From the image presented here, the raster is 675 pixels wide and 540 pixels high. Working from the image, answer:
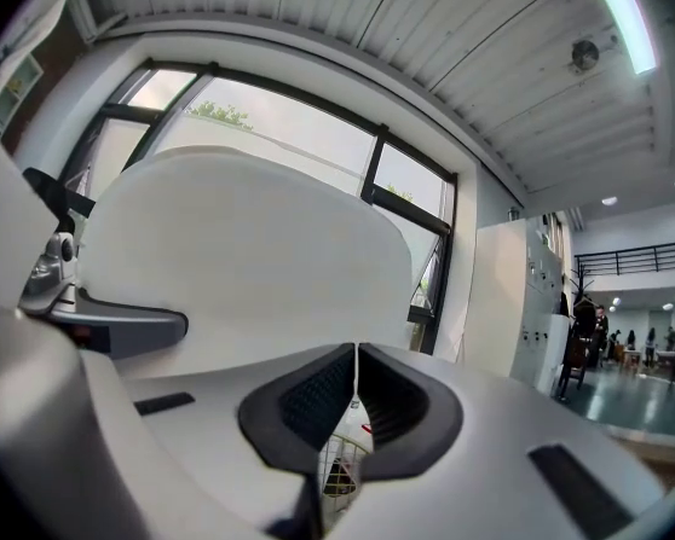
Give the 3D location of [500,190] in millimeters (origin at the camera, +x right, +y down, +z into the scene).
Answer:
(1763, -858, 1441)

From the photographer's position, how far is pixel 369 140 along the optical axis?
1.380m

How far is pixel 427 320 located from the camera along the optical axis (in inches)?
55.78

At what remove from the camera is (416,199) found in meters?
1.553

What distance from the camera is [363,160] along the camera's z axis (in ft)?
4.448

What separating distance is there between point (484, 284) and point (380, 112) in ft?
5.279

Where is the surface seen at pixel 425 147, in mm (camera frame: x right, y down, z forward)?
(820, -1162, 1406)

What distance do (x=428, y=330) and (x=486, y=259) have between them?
2.493 ft

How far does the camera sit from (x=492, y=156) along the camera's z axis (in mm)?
1273

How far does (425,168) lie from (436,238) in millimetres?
746

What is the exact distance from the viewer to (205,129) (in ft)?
3.295

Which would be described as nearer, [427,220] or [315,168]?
[315,168]

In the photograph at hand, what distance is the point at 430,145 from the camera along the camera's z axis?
4.432 feet

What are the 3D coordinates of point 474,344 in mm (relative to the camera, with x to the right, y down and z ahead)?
(938, 538, 1027)

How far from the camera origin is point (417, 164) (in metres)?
1.555

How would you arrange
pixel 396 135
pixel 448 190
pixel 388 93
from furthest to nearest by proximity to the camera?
pixel 448 190 > pixel 396 135 > pixel 388 93

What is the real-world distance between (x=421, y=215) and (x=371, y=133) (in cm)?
86.5

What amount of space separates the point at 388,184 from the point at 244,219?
61.85 inches

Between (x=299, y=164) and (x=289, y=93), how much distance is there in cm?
73.4

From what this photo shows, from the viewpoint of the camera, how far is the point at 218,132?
103.5cm

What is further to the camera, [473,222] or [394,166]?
[394,166]

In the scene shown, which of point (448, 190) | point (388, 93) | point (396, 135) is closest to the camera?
point (388, 93)

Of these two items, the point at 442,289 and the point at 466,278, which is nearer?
the point at 466,278
